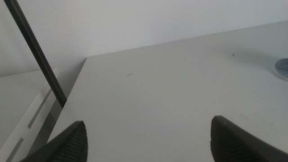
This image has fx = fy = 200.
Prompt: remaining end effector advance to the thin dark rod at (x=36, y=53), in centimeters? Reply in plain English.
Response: Along the tool axis, the thin dark rod at (x=36, y=53) sits beyond the tool tip by 30.3 centimeters.

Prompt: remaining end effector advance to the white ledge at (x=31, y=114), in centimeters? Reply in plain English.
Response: Along the tool axis, the white ledge at (x=31, y=114) sits beyond the tool tip by 31.4 centimeters.

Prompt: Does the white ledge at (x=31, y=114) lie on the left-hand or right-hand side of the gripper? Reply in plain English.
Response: To line up with the white ledge at (x=31, y=114), the gripper must shift left.

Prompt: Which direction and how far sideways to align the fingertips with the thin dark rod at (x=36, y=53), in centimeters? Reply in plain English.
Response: The horizontal offset in the image from the tool tip to the thin dark rod at (x=36, y=53) is 21.8 centimeters left.

